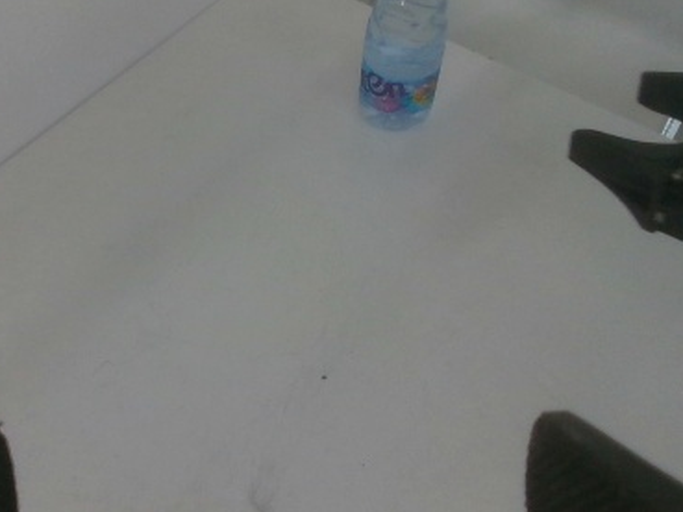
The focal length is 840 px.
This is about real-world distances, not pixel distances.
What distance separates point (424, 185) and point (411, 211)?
1.23 inches

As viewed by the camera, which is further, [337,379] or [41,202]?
[41,202]

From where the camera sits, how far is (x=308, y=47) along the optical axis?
818 mm

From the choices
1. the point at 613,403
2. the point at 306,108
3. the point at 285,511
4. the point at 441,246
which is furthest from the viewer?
the point at 306,108

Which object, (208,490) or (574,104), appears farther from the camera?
(574,104)

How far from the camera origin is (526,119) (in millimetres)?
761

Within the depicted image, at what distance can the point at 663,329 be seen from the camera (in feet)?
2.08

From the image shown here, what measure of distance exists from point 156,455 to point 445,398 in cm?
20.3

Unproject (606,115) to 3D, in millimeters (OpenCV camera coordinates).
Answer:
(229, -123, 771)

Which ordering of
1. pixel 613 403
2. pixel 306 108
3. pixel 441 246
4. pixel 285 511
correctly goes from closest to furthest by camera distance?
pixel 285 511 → pixel 613 403 → pixel 441 246 → pixel 306 108

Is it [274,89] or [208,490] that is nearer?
[208,490]

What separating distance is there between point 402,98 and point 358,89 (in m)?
0.09

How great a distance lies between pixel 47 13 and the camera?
0.68 metres

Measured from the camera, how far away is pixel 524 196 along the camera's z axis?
0.70 m

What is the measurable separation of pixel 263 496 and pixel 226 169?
0.967 ft

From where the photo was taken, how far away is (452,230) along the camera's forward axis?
68.0 cm

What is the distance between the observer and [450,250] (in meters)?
0.67

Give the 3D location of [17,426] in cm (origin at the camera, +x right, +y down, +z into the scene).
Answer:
(-22.9, 12.1, 57.3)

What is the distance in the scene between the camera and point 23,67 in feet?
2.26

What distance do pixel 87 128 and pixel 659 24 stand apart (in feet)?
1.84

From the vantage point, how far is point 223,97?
77.5 cm

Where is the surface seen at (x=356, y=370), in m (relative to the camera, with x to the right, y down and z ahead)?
(0.010, 0.082, 0.603)

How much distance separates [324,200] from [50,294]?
235 mm
